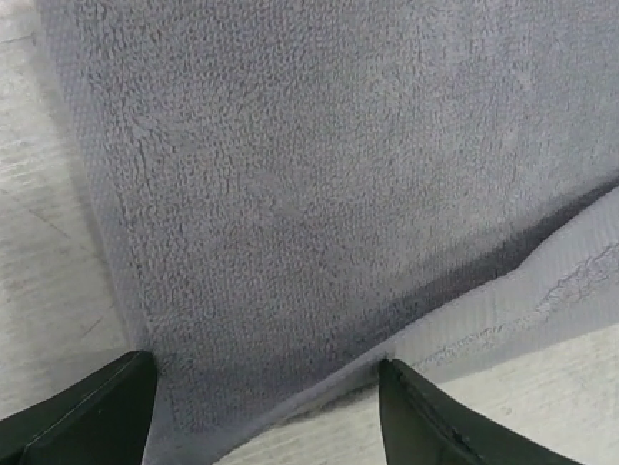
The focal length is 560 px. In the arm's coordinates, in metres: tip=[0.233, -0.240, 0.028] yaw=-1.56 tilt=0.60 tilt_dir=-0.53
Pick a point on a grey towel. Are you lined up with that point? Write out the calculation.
Grey towel: pixel (329, 143)
Spot straight below the gripper: (251, 348)
Error right in the image: about 0.022 m
Error up in the image: about 0.056 m
Image right, in the arm's axes = (cos(yaw), sin(yaw)) = (cos(-1.56), sin(-1.56)) = (0.011, -1.000)
Image up, in the arm's axes = (-sin(yaw), cos(yaw)) = (1.000, 0.011)
Move = error right * image right + error up * image up = 0.022 * (0.011, -1.000) + 0.056 * (1.000, 0.011) = (0.056, -0.021) m
Target = tip + move = (0.233, -0.240) + (0.056, -0.021) = (0.289, -0.261) m
Distance to move = sqrt(0.056^2 + (-0.021)^2) = 0.060 m
Lined up (within 0.02 m)? 0.060 >= 0.02, so no
